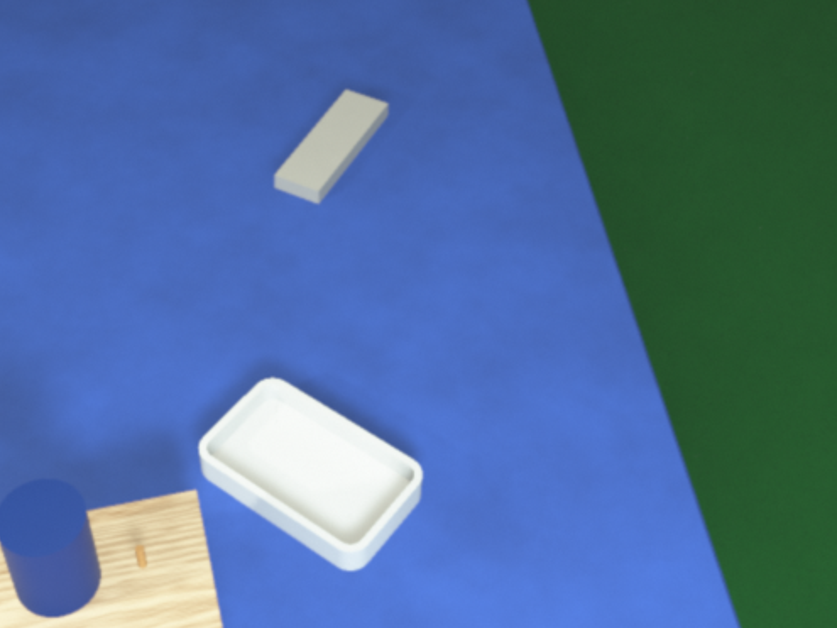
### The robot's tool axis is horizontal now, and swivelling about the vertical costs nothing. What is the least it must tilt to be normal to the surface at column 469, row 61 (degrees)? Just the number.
90

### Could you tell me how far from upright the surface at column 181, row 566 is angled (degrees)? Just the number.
90

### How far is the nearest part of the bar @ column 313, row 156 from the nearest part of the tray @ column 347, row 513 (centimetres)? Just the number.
15

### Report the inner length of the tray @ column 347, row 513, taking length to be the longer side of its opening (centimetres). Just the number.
10

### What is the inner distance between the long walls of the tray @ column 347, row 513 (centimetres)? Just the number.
6

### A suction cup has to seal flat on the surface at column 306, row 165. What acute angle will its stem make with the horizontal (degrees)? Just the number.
90

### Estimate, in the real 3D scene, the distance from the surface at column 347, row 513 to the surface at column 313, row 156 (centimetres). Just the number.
26

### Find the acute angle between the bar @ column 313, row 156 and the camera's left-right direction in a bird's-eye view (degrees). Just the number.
64

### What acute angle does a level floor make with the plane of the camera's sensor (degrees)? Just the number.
41

